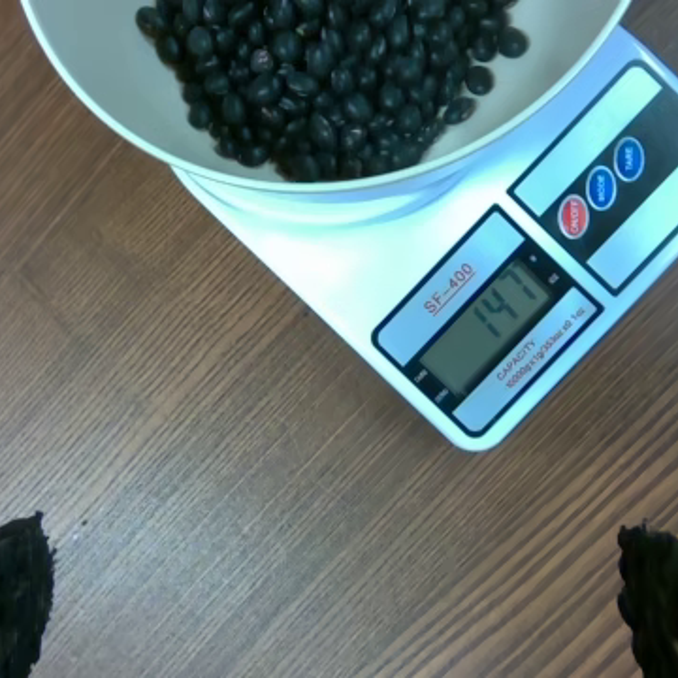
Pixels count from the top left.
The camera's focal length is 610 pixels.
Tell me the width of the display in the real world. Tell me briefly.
Approximately 2.2 centimetres.

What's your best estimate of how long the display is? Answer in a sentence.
That's around 5.1 centimetres.

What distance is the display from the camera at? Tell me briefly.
Somewhere near 22.3 centimetres.

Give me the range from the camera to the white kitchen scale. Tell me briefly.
Around 22.3 centimetres.

